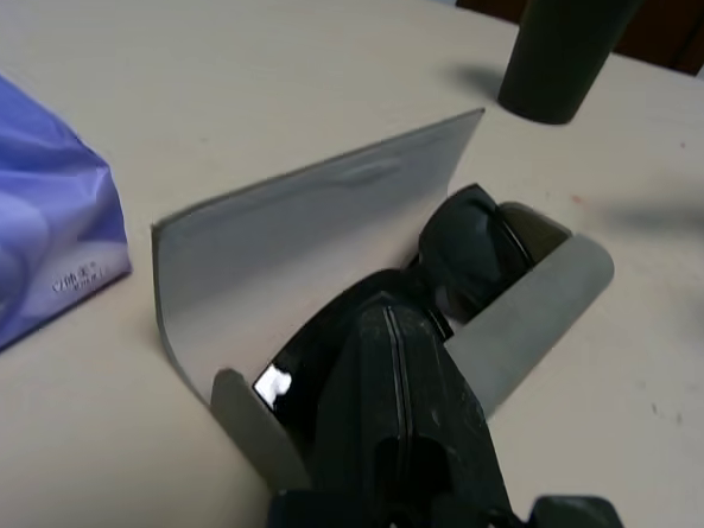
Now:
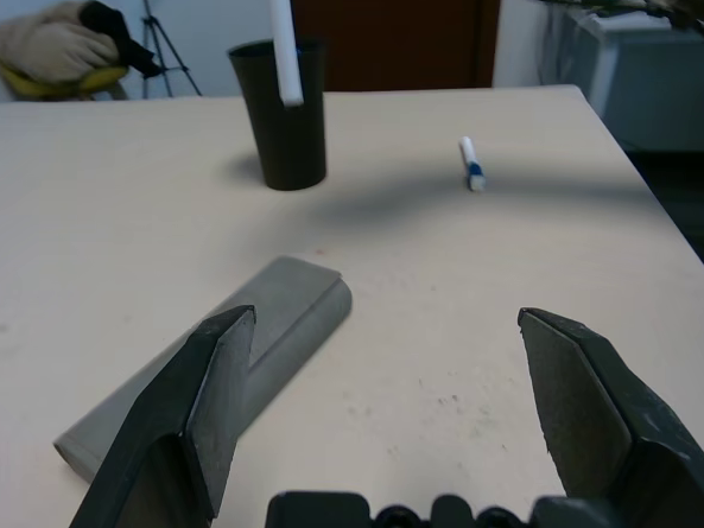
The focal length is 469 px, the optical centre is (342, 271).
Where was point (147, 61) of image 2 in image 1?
out of view
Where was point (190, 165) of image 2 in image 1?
[404, 54]
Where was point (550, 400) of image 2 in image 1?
on the gripper
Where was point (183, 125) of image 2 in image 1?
[391, 13]
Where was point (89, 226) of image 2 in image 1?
[294, 73]
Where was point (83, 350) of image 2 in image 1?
hidden
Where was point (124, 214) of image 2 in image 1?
[332, 75]
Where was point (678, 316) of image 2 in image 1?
out of view
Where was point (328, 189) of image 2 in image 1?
[572, 132]
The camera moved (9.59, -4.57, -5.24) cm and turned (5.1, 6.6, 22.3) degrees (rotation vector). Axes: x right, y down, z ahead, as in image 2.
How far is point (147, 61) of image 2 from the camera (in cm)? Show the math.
Same point in image 1: out of view, so can't triangulate
Estimated depth ~ 156.0 cm
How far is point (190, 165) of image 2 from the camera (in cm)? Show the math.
Same point in image 1: (404, 54)
Lens distortion: small
With the camera's turn undone = (404, 54) rotated by (-5.1, -6.6, -22.3) degrees = (274, 105)
Parallax in x = 274 - 190 = 84 px
Pixels from centre = 274 - 342 = -68 px
Depth = (focal length * move right - pixels from centre * move ahead) / parallax = (469 * 9.59 - (-68) * (-5.24)) / 84 = (4497.71 - 356.32) / 84 = 4141.39 / 84 = 49.3 cm
